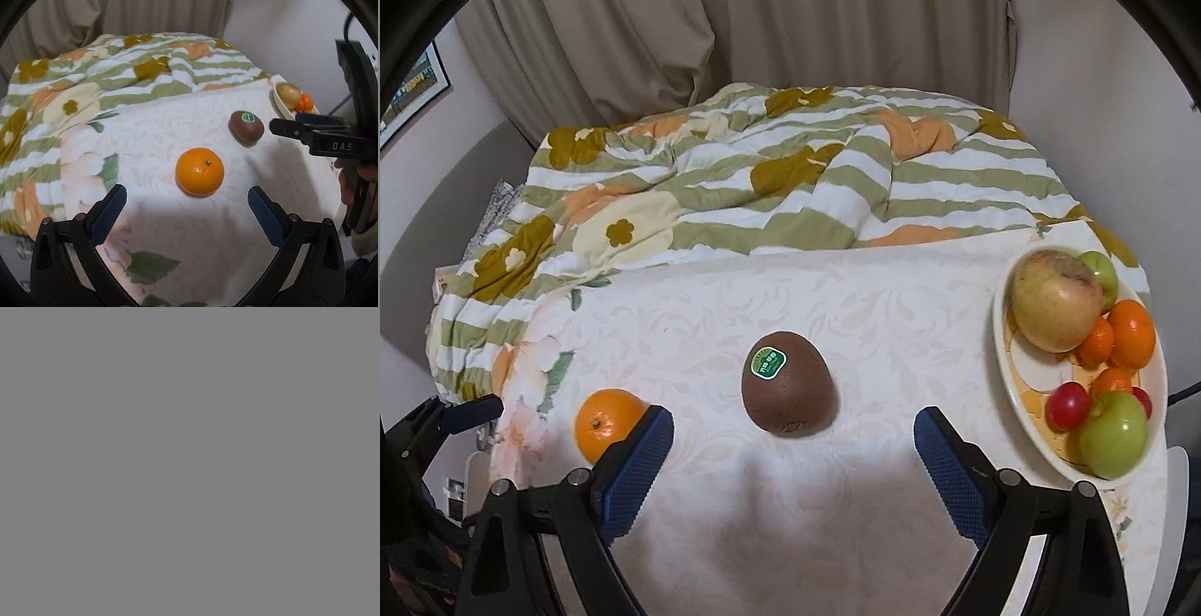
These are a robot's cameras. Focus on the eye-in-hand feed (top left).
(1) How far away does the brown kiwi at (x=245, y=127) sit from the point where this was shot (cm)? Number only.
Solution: 21.3
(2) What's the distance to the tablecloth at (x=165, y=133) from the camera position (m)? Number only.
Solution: 0.224
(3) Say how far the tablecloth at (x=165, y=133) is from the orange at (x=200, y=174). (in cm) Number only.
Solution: 10.1
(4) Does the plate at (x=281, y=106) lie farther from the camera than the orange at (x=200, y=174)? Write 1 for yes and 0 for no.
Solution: 1
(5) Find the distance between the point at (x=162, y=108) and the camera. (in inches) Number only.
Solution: 9.8
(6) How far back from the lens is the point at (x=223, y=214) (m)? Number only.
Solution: 0.173
